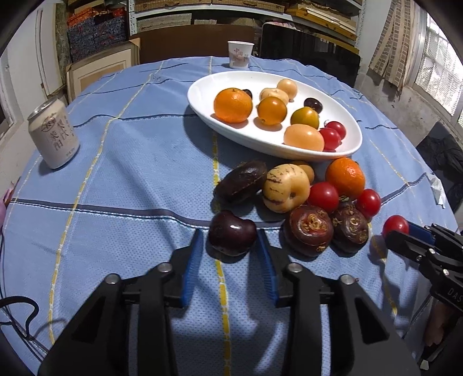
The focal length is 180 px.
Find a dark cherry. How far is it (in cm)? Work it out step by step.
Pixel: (232, 235)
Opposite edges: (210, 225), (253, 243)
Span in the image = √((253 - 210)² + (243 - 225)²) = 47 px
Actual span ≈ 3.1 cm
Depth = focal length · actual span / span in the image = 180 · 3.1 / 47 = 11.9 cm
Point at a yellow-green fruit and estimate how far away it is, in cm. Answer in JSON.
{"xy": [306, 115], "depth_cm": 18.1}
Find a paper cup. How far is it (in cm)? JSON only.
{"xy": [240, 51], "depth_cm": 36.8}
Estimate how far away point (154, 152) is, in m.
0.179
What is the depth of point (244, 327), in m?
0.089
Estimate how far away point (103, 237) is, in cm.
12.0
